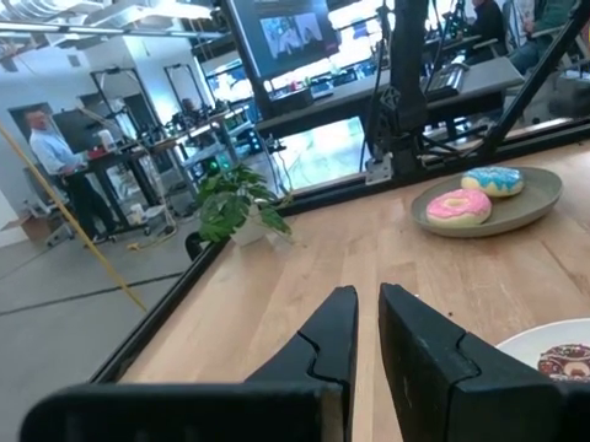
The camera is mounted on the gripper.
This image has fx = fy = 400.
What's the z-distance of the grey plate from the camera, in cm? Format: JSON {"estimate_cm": 47.6}
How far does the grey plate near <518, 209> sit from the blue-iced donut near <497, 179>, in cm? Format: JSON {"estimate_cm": 4.8}
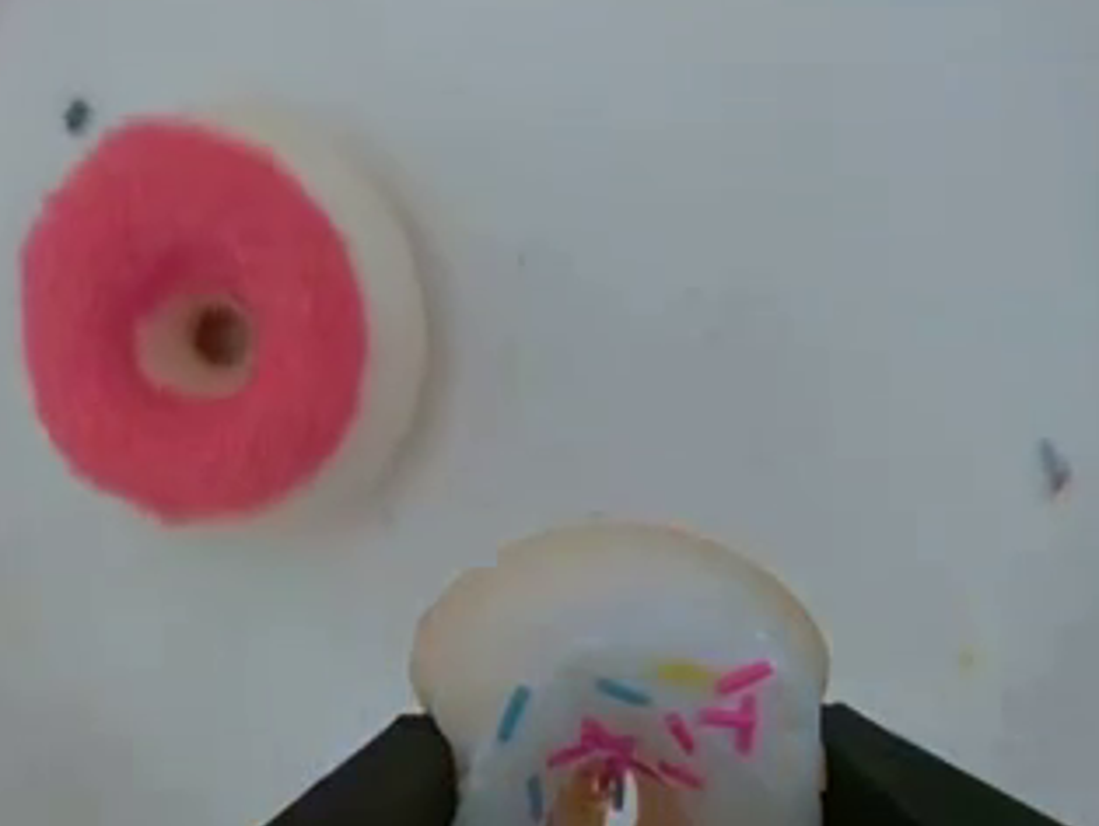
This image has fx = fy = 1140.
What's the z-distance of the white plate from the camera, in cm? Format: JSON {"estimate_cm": 13.6}
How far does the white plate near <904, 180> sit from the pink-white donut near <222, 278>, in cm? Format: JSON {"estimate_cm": 8.2}
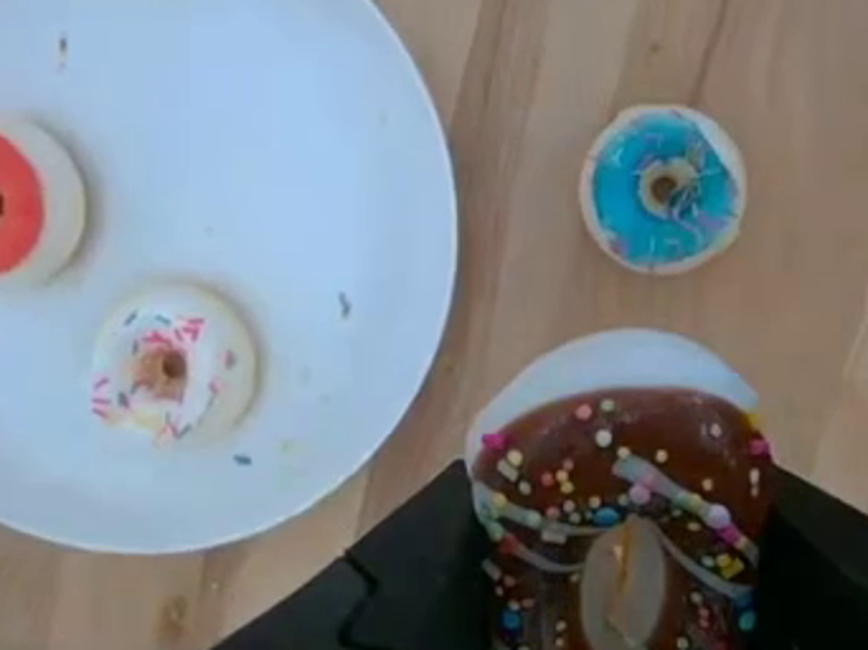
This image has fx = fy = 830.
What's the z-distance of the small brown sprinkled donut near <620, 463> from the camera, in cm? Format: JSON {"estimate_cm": 8.4}
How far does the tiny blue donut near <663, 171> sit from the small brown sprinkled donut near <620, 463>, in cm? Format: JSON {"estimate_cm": 16.9}
